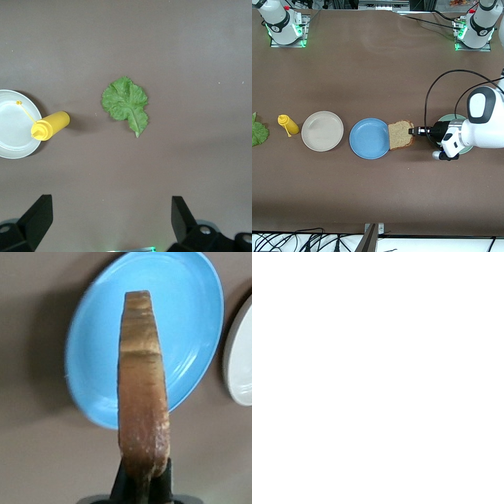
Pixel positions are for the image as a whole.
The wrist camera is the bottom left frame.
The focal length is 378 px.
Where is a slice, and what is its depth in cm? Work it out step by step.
Pixel: (143, 381)
Edges: (118, 428), (168, 428)
Apparent span = 168 - 118 = 50 px
True span ≈ 1.9 cm
Distance from the camera = focal length * true span / apparent span = 378 * 1.9 / 50 = 14.4 cm
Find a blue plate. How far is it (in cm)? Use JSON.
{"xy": [175, 294], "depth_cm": 41.2}
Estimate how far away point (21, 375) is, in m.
0.325
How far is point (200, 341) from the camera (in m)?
0.457
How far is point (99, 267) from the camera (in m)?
0.343
